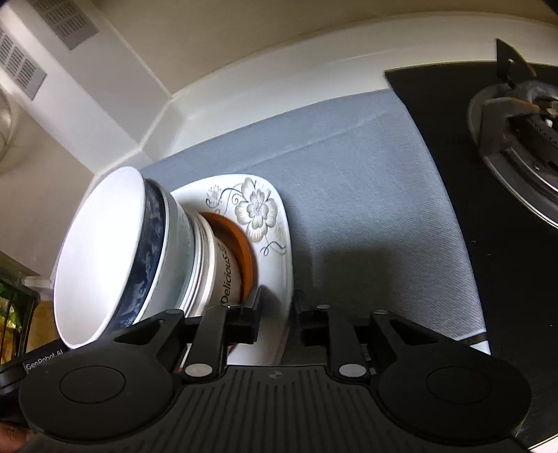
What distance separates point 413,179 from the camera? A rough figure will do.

17 cm

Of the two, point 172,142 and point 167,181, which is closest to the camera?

point 167,181

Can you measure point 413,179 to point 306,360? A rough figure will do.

15 cm

